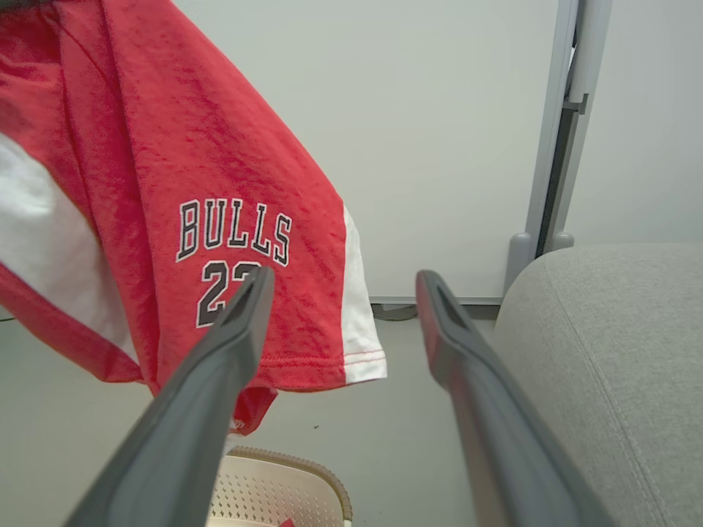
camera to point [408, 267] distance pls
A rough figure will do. 31 in.
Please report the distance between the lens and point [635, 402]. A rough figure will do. 10 in.
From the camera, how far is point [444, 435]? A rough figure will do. 24 in.
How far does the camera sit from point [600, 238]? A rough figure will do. 28 in.
